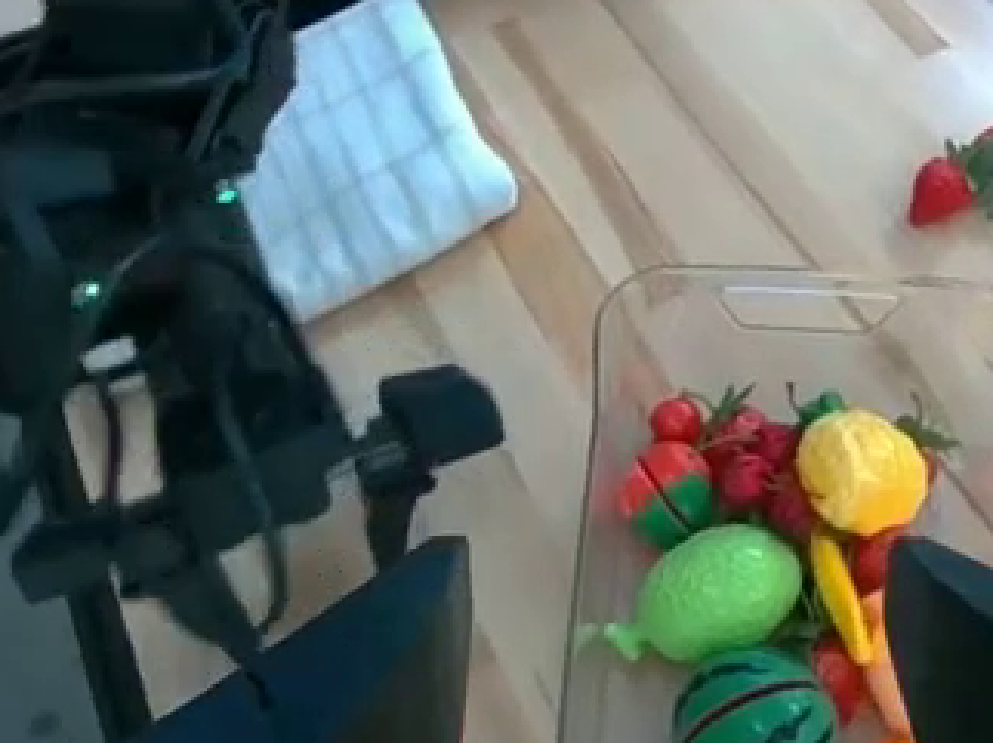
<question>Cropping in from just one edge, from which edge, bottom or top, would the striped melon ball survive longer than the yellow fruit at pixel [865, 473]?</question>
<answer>top</answer>
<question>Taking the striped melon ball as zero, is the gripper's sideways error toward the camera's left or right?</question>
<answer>left</answer>
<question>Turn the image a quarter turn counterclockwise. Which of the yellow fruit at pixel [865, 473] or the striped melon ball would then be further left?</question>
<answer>the yellow fruit</answer>
